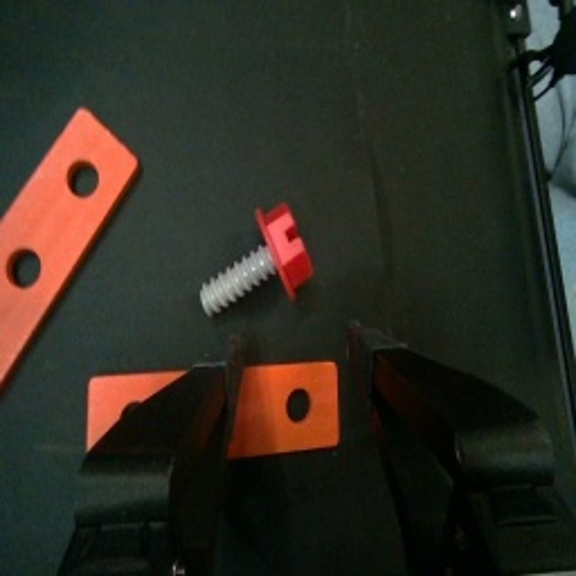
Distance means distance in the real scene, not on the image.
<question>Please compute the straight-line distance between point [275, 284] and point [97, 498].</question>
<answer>11.0 centimetres.</answer>
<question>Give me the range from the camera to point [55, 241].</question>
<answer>14.7 centimetres.</answer>
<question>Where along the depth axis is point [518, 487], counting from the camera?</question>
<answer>7.1 centimetres.</answer>
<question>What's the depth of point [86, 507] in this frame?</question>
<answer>6.8 centimetres.</answer>
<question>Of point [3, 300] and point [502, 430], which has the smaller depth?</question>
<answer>Point [502, 430].</answer>
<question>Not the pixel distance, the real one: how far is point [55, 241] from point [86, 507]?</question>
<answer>10.9 centimetres.</answer>
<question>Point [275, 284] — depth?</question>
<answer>16.9 centimetres.</answer>
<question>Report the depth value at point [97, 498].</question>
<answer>6.8 centimetres.</answer>
